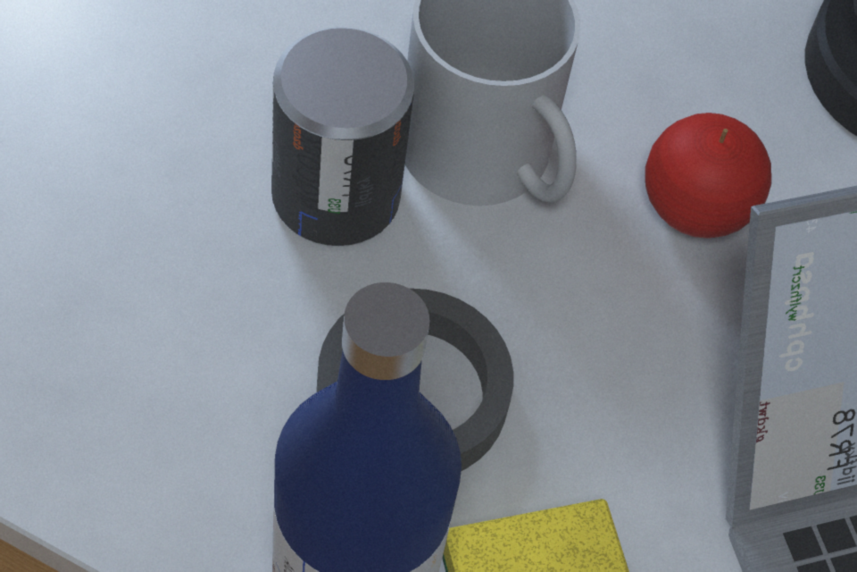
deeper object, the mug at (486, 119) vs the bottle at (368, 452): The mug
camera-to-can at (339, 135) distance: 87.6 cm
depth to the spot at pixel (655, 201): 96.6 cm
